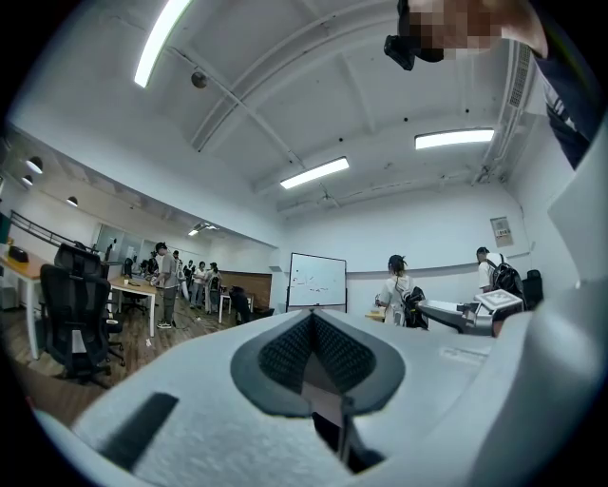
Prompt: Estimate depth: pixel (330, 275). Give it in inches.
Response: ~103.2 in

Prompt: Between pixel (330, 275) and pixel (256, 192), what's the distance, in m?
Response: ~2.502 m

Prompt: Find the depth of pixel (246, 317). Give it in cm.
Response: ~220.1 cm

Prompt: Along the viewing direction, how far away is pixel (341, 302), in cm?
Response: ~257.4 cm

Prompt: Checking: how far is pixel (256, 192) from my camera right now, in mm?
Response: ~3191 mm

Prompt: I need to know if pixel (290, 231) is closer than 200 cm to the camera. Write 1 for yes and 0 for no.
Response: 0

